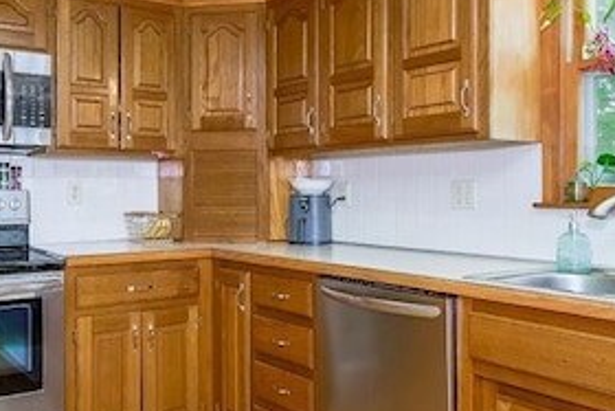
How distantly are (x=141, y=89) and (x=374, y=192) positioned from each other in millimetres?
1258

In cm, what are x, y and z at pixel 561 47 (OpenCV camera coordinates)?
(93, -59, 261)

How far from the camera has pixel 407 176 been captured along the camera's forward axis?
3187 mm

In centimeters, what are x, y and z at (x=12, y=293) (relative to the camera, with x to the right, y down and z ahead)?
(-117, 35, 257)

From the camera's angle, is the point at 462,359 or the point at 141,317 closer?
the point at 462,359

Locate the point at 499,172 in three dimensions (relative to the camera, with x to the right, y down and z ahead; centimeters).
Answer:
(75, -14, 280)

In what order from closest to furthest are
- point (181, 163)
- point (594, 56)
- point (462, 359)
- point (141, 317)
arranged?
point (462, 359) < point (594, 56) < point (141, 317) < point (181, 163)

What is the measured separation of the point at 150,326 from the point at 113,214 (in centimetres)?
80

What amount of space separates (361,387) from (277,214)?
1285mm

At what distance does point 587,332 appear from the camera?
1796 mm

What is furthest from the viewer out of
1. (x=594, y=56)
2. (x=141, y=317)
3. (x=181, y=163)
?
(x=181, y=163)

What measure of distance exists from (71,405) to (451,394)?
5.21 ft

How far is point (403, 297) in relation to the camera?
227 cm

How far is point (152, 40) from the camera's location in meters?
3.31

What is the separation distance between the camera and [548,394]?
1.91 metres

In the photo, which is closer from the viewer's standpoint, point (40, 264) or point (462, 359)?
point (462, 359)

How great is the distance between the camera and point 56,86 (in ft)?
9.83

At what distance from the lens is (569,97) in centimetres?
260

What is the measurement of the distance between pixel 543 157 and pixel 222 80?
5.25 ft

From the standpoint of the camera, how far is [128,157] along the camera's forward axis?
11.6 ft

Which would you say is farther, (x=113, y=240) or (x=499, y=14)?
(x=113, y=240)

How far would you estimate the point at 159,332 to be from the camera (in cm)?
303

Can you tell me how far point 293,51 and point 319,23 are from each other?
8.6 inches
